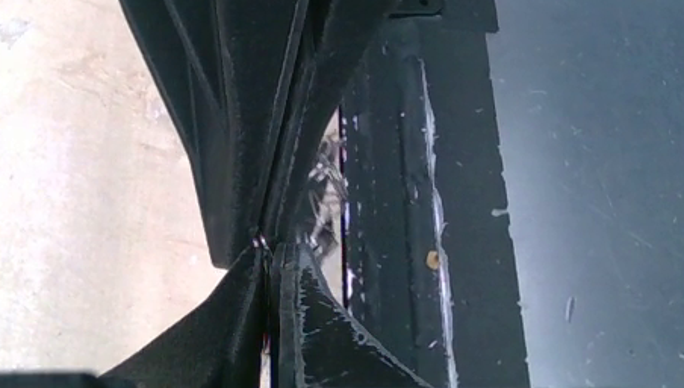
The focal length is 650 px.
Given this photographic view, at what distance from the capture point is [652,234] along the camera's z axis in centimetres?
44.9

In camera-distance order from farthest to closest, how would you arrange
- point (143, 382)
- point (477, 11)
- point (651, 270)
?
1. point (477, 11)
2. point (651, 270)
3. point (143, 382)

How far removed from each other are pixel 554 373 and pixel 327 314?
348mm

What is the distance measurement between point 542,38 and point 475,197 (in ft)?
0.479

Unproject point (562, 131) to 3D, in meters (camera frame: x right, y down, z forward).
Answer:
(0.158, -0.046, 0.471)

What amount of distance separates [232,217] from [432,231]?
0.309 meters

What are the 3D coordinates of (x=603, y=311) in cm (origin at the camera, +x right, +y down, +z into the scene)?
(16.6, 7.4, 42.8)

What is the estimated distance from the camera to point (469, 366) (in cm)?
41.0

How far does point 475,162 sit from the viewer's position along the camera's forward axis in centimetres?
45.8

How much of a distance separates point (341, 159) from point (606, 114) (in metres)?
0.198

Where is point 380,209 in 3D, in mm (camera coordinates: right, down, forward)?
(25, 10, 443)

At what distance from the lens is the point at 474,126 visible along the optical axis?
46.7 cm

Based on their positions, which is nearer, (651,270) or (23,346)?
(23,346)

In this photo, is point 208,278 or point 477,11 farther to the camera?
point 477,11

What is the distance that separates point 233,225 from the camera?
14.4 cm

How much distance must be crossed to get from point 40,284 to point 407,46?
1.000 ft

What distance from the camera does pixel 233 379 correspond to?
81 mm

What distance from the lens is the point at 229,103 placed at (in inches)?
5.04

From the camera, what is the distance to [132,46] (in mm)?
475

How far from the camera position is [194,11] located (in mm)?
135

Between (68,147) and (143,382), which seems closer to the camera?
(143,382)

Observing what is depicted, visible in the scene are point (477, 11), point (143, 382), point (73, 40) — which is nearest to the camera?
point (143, 382)

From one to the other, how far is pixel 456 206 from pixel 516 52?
0.449 feet
